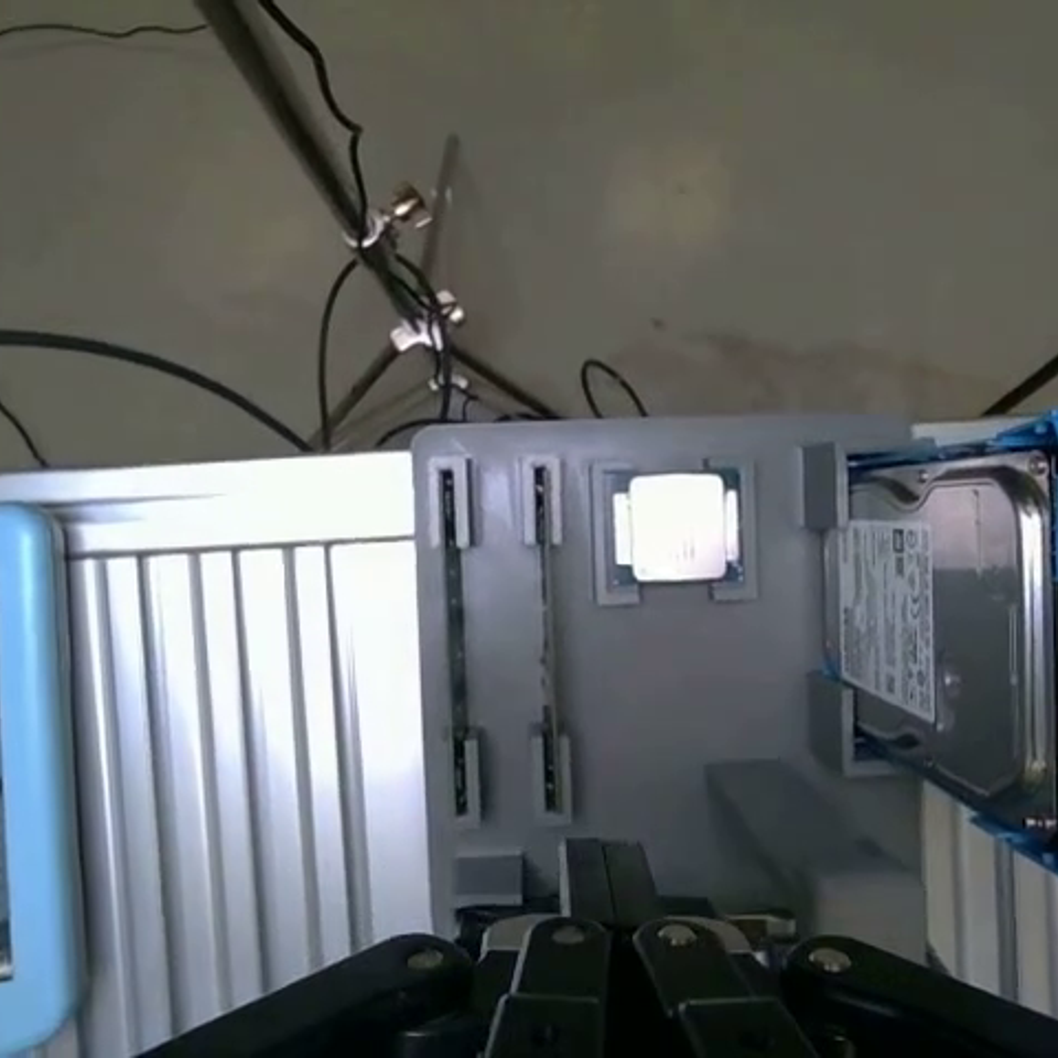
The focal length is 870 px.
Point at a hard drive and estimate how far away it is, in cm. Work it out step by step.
Location: (975, 655)
Opposite edges: (972, 457), (980, 812)
Size in pixels = √((980 − 972)² + (812 − 457)²) = 355 px
Physical size ≈ 9.9 cm
Depth = focal length × physical size ÷ size in pixels = 870 × 9.9 ÷ 355 = 24.3 cm
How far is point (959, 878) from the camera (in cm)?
37.3
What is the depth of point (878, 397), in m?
1.224
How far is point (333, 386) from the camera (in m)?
1.205
